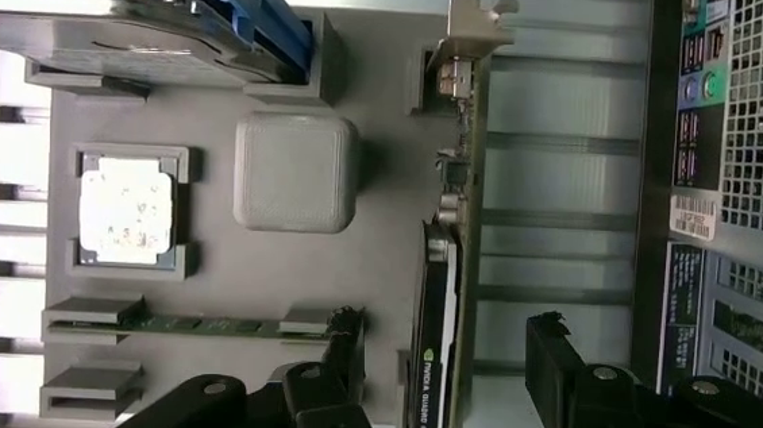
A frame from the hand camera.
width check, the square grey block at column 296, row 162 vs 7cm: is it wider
No.
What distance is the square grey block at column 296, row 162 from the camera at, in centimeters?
12.8
